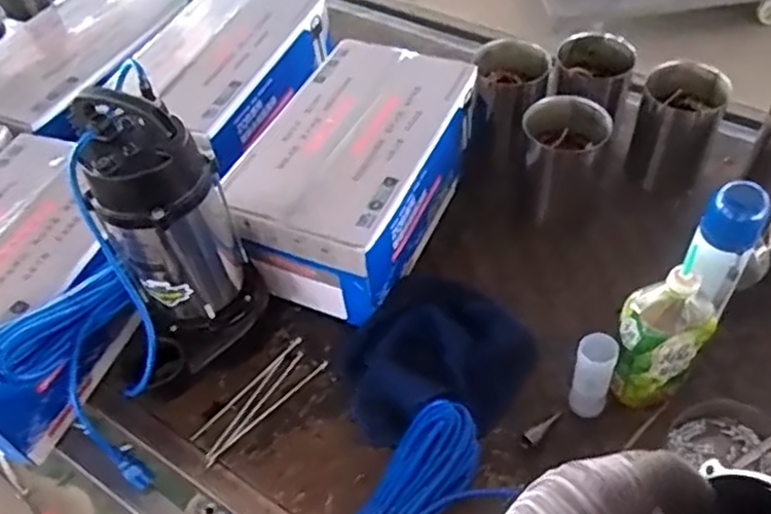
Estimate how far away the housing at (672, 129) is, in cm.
105.9
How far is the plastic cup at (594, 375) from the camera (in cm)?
80.4
